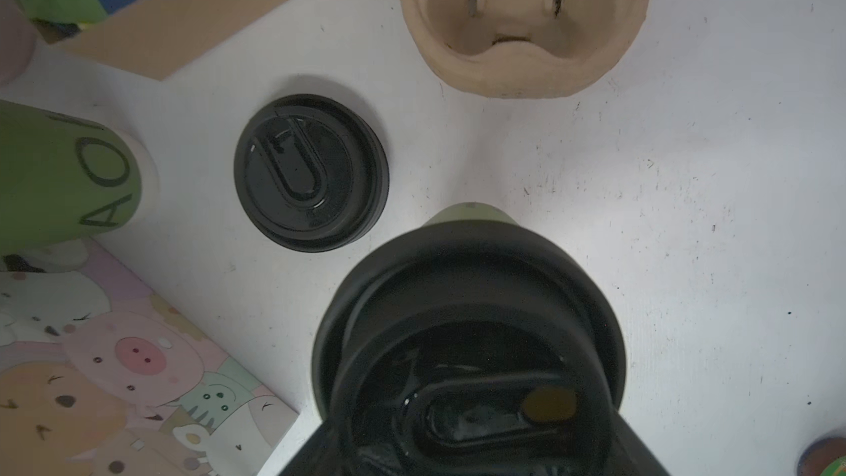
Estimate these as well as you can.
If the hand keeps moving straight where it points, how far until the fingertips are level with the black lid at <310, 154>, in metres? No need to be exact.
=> Roughly 0.12 metres
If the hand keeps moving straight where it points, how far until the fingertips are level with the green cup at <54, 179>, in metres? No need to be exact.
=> Roughly 0.10 metres
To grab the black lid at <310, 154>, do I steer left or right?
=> Left
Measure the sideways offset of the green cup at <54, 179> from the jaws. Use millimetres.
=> Left by 203 millimetres
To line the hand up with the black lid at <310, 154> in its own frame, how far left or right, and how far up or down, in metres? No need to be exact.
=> Left by 0.08 metres / up by 0.04 metres
